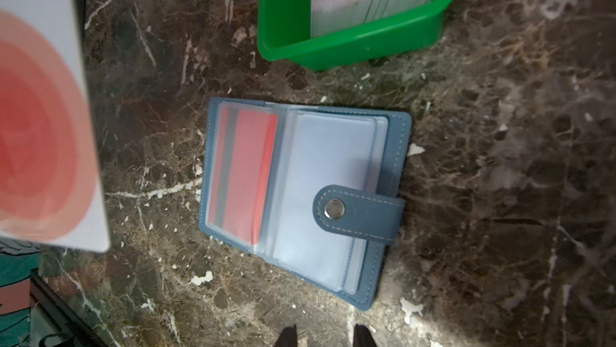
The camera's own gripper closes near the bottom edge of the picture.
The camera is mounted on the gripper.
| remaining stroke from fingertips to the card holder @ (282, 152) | 3.8 inches |
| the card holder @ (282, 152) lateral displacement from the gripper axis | Left by 1.1 inches |
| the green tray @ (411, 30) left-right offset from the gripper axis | Right by 1.4 inches |
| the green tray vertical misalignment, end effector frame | Up by 3.9 inches |
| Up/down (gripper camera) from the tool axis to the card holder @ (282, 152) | Up |
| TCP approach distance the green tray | 2.3 inches |
